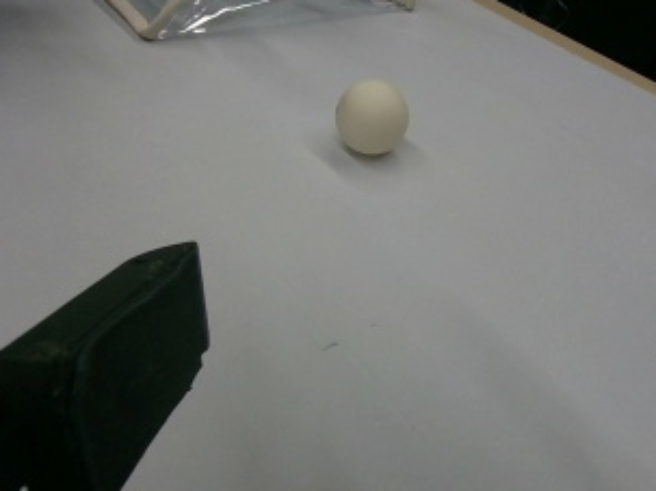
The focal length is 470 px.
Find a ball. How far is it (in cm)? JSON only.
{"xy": [371, 115], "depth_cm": 23.9}
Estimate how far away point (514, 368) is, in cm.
18.1
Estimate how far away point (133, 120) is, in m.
0.249
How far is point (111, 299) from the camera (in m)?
0.066
